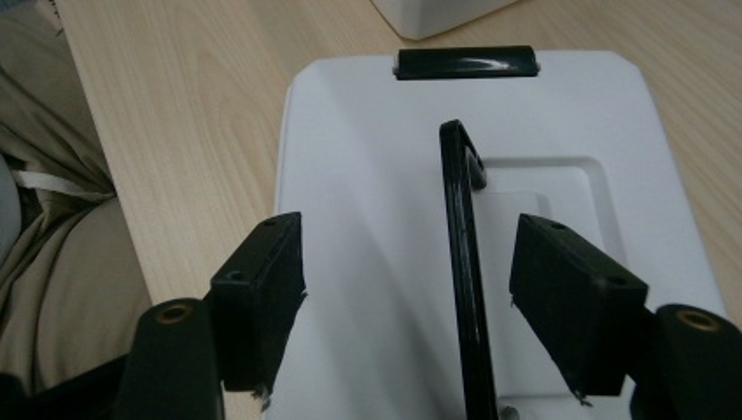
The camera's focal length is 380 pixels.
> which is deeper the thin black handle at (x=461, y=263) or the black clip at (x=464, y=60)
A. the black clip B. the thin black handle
A
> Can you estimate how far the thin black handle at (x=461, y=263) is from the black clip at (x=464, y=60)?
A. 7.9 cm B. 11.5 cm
B
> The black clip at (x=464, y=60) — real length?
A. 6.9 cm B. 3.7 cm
A
